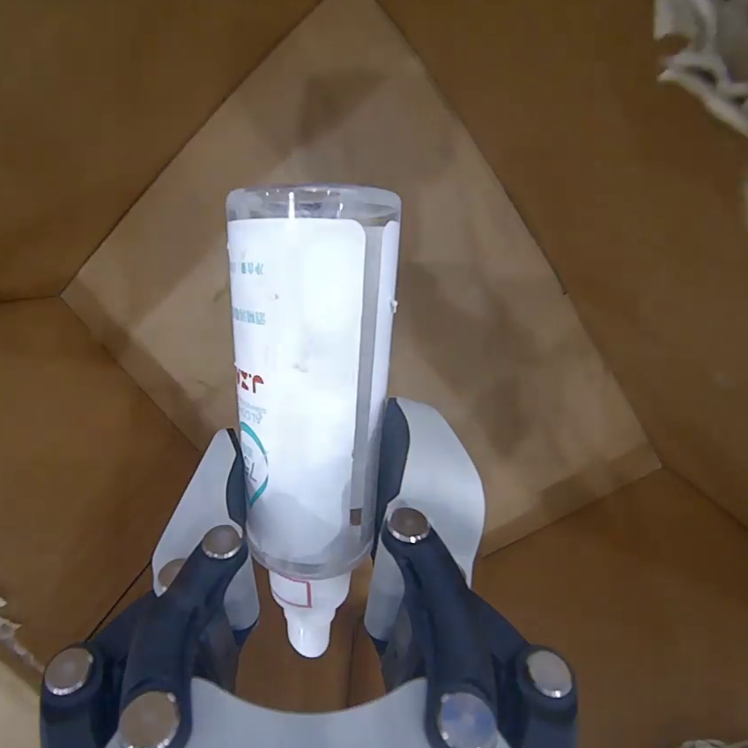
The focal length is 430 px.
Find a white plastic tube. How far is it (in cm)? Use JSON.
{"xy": [311, 254], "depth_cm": 8.5}
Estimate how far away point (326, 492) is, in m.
0.107
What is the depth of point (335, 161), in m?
0.207
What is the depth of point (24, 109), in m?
0.125
